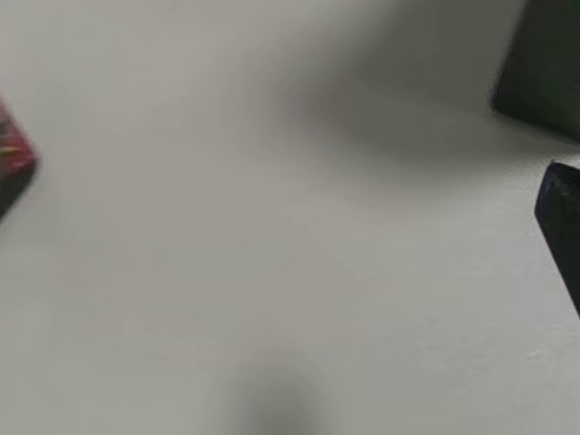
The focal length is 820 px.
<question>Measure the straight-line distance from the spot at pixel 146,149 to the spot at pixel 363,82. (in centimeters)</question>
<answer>6.7</answer>
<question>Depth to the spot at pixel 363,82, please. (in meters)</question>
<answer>0.248</answer>
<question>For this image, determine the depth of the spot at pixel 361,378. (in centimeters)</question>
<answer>21.5</answer>
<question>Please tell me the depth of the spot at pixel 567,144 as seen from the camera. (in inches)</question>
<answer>9.4</answer>
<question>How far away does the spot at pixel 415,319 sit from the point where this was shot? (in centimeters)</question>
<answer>22.0</answer>
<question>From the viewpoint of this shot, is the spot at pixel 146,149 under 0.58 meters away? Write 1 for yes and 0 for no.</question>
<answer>1</answer>
